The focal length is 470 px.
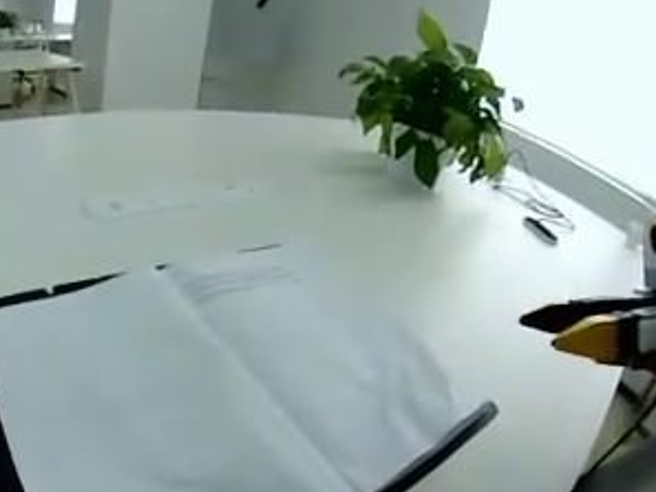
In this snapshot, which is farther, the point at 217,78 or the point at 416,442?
the point at 217,78

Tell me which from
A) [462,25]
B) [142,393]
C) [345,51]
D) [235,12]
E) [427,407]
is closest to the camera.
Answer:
[142,393]

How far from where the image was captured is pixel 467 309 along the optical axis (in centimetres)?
57.5

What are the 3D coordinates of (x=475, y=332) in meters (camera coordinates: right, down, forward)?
(0.179, 0.095, 0.529)

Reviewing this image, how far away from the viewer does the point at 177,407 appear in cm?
29.6

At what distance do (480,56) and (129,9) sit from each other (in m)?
2.060

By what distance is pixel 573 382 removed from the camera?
0.498 m

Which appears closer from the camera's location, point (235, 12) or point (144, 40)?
point (144, 40)

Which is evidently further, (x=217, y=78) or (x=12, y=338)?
(x=217, y=78)

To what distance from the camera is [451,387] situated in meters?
0.389

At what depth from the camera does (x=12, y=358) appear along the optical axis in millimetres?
284

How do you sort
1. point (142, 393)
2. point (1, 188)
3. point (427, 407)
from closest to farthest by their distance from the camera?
point (142, 393) < point (427, 407) < point (1, 188)

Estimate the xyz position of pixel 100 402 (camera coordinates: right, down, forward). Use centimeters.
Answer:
(-15.3, 10.7, 27.8)

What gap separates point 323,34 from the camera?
2.993 m

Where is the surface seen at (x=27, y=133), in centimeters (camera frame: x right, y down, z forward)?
(-59.3, -25.6, 79.3)

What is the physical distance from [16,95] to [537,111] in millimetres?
4669

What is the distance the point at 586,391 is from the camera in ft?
1.603

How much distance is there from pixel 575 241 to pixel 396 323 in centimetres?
91.8

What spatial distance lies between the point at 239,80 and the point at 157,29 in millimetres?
968

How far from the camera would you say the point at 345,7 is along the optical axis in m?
2.851

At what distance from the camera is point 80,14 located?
2.530 m

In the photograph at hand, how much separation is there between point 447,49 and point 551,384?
75.3 centimetres

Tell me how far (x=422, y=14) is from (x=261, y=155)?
1.693 feet
